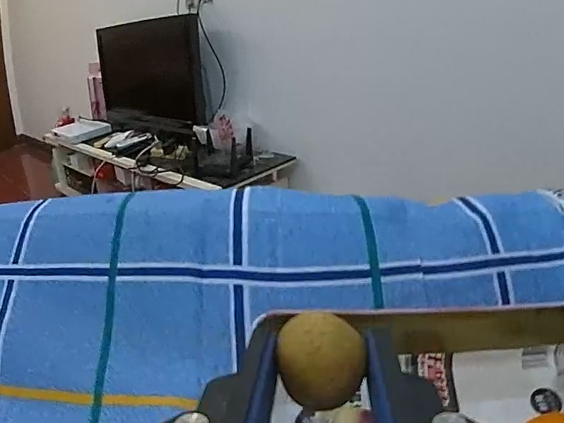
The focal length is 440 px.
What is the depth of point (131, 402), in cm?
19.5
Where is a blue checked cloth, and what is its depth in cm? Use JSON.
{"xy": [97, 309], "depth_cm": 22.9}
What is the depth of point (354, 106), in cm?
133.0
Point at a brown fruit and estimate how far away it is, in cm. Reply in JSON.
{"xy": [318, 347], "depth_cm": 10.8}
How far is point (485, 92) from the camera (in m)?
1.066
